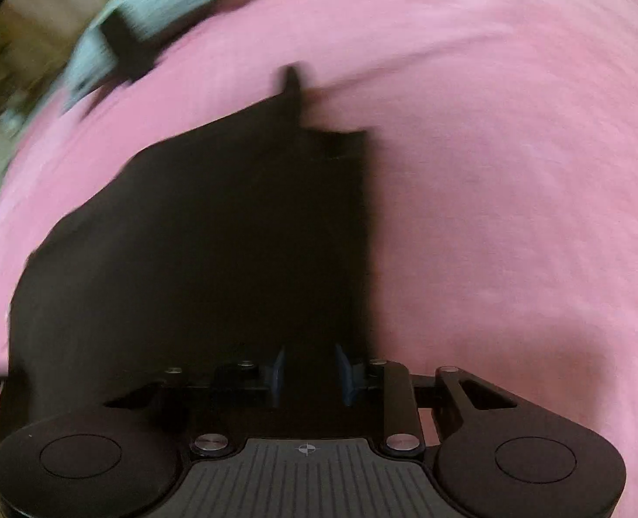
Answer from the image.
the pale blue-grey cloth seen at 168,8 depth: 0.394 metres
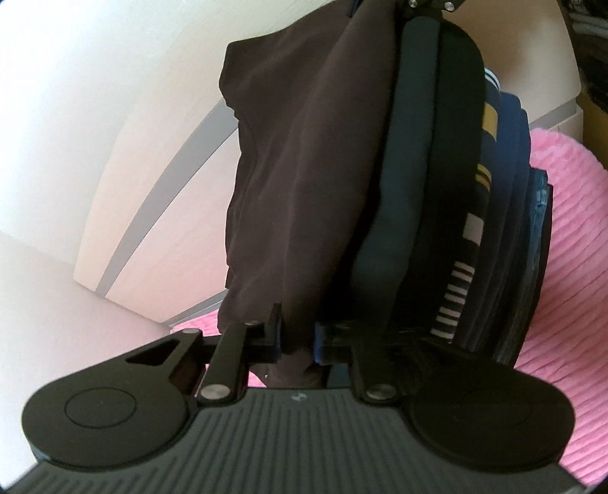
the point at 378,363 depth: 0.075 metres
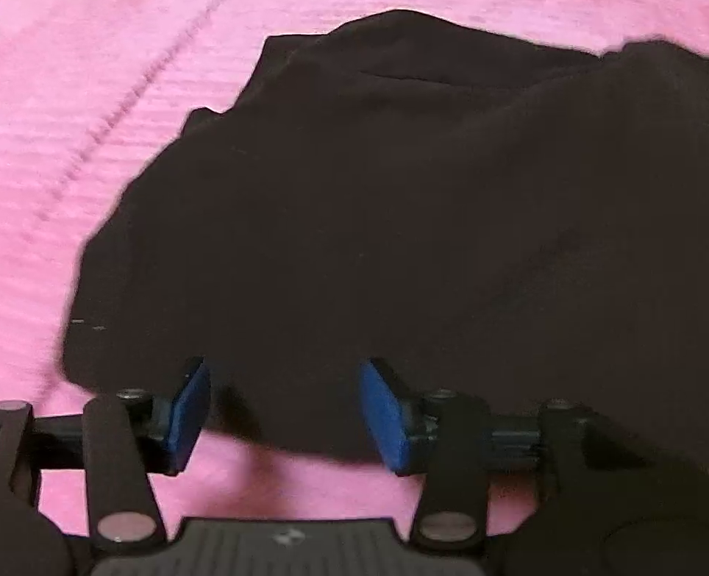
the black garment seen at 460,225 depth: 0.210 metres
